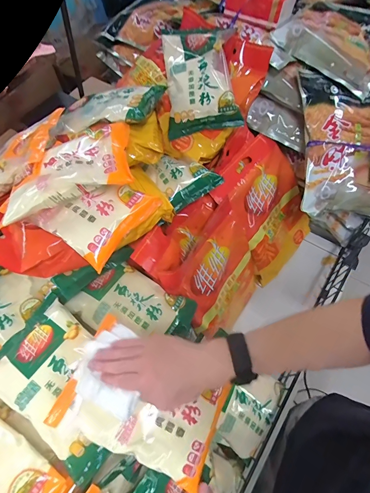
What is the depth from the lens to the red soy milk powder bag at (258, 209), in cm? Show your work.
Opposite edges: (227, 140), (291, 257)
True size across the line of sight ≈ 34.0 cm
Size in the image = √((291 − 227)² + (257 − 140)²) = 133 px
Focal length ≈ 300 px
Depth = focal length × true size / size in the image = 300 × 34.0 / 133 = 76.7 cm
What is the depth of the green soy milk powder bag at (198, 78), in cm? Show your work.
Opposite edges: (201, 28), (201, 131)
True size across the line of sight ≈ 21.9 cm
Size in the image = 131 − 28 = 103 px
Depth = focal length × true size / size in the image = 300 × 21.9 / 103 = 63.8 cm
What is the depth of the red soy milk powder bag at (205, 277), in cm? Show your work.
Opposite edges: (168, 247), (230, 328)
True size across the line of sight ≈ 23.4 cm
Size in the image = √((230 − 168)² + (328 − 247)²) = 102 px
Depth = focal length × true size / size in the image = 300 × 23.4 / 102 = 68.8 cm
